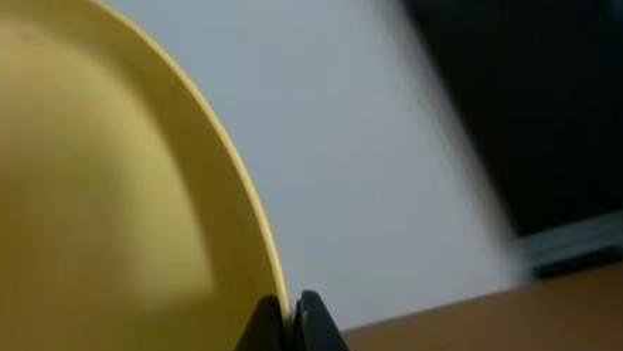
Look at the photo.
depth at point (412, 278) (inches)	29.8
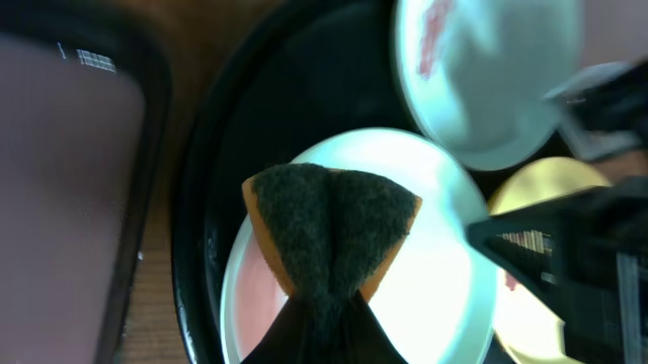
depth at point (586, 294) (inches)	6.0
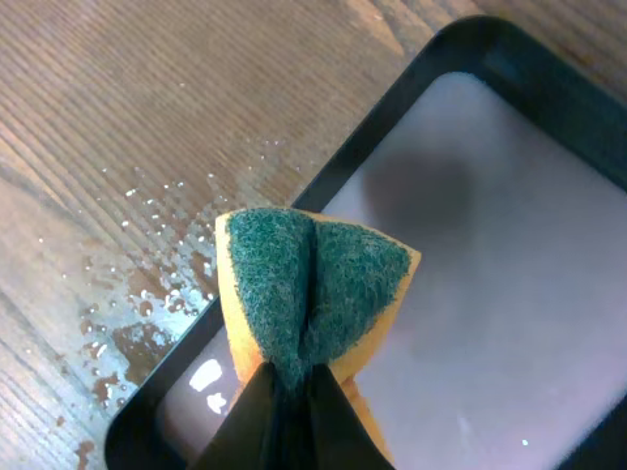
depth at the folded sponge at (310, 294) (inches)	4.0
